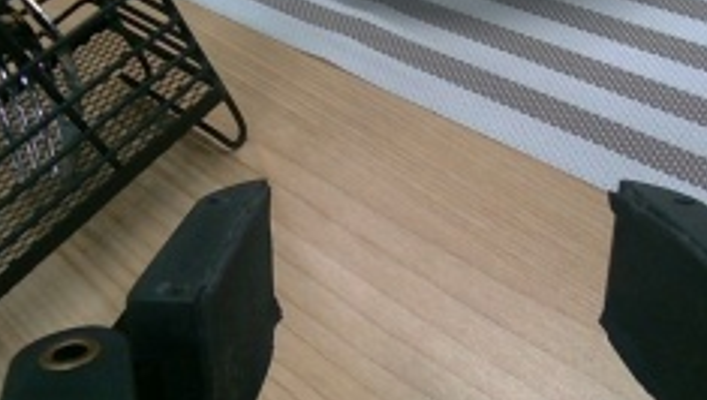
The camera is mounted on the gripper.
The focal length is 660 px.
the point at (179, 25) camera range:
0.208 m.
estimated 3D distance, the point at (534, 19) to the point at (169, 178):
0.151 m.
depth at the point at (203, 332):
0.070 m.
the point at (344, 233) vs the point at (151, 308) nearer:
The point at (151, 308).
measured depth of the point at (534, 19):
0.248 m.
distance camera to the point at (323, 118):
0.245 m.
distance camera to the point at (169, 178):
0.247 m.
